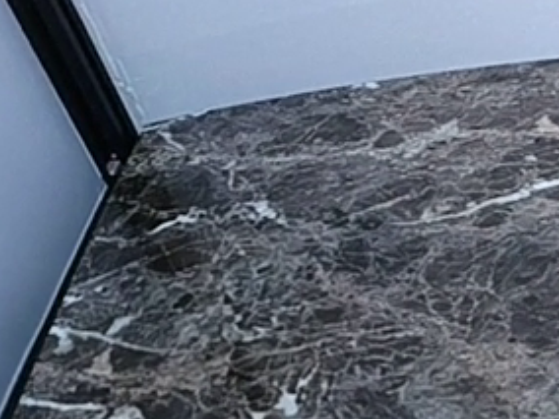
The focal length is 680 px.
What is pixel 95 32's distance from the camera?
0.46 meters

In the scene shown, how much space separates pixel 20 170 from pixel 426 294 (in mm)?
264

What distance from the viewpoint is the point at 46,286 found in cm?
40.4

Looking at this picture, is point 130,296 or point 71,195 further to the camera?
point 71,195

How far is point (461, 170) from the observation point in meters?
0.33

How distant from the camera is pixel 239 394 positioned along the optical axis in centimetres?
25.5

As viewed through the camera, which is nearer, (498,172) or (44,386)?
(44,386)

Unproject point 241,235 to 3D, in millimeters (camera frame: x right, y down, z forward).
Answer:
(-19, 13, 334)

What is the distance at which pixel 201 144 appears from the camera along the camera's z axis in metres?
0.41

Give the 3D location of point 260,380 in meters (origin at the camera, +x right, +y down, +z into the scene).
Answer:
(-0.007, 0.067, 0.258)

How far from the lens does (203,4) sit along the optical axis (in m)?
0.43

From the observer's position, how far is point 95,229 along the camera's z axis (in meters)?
0.38

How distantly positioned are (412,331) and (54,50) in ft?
1.04

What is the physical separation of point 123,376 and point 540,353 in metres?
0.17

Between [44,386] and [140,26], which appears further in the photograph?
[140,26]

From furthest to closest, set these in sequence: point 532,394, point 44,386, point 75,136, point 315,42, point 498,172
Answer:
point 75,136, point 315,42, point 498,172, point 44,386, point 532,394

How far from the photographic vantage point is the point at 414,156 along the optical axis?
1.137 ft

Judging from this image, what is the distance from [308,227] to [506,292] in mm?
104

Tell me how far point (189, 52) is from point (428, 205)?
22.0cm

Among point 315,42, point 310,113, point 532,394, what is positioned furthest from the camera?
point 315,42

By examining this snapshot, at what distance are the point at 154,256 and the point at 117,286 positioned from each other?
25mm

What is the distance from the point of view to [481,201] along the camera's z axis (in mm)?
306

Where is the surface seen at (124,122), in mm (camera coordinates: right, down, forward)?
(-111, -65, 483)
